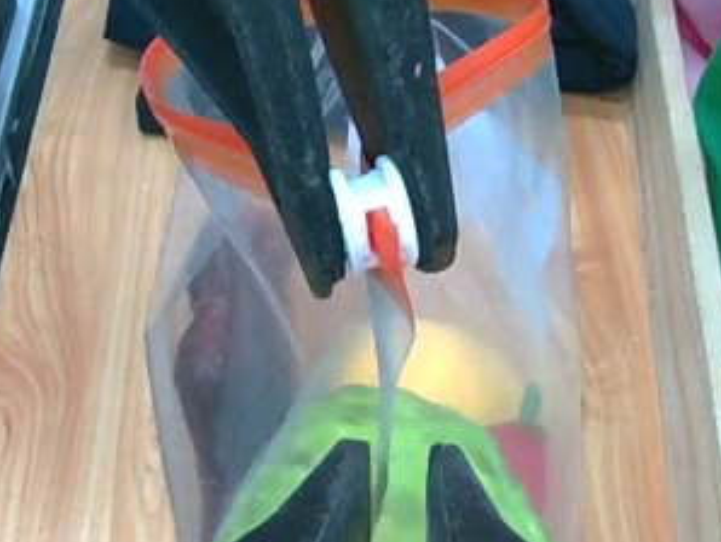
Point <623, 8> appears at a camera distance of 22.9 inches.
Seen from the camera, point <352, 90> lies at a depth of 5.1 inches.
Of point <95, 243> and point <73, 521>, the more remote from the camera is point <95, 243>.
